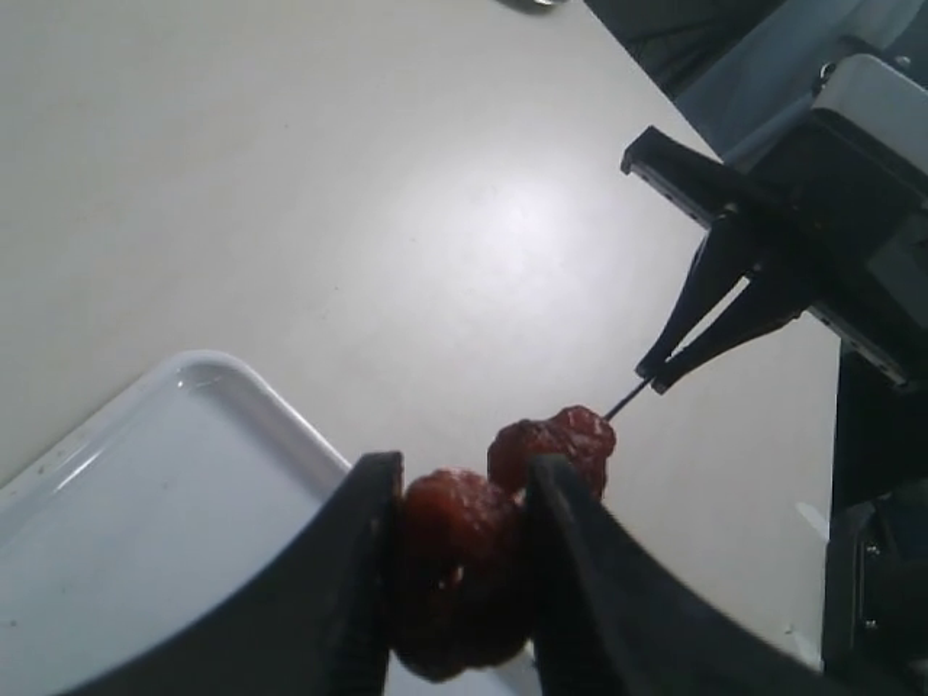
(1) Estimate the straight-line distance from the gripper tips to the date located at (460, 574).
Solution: The gap is 1.6 centimetres.
